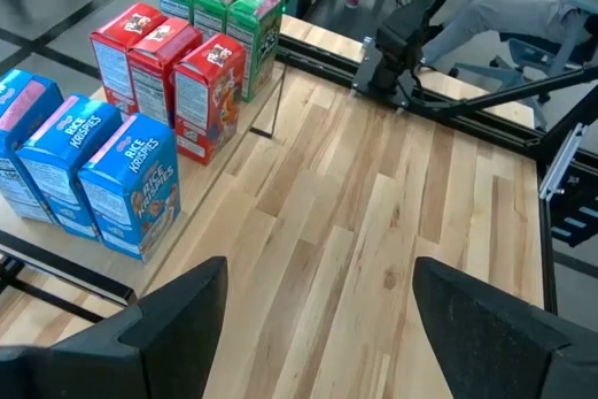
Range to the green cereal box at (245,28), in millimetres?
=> 424 mm
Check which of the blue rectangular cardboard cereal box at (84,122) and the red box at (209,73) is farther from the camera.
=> the red box
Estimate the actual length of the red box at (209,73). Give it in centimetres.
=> 13.5 cm
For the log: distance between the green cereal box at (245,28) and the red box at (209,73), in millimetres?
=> 115 mm
